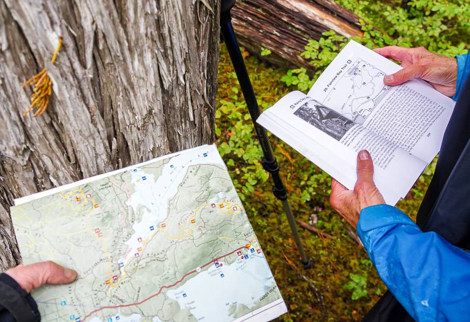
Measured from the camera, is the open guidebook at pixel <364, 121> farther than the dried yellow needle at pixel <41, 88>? yes
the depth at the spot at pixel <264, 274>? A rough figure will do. about 48cm
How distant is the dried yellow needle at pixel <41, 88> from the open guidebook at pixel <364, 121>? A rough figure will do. about 44cm
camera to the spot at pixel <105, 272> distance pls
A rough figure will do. about 45cm
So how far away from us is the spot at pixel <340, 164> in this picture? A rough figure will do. about 55cm
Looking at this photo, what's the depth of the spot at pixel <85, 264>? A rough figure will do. about 45cm
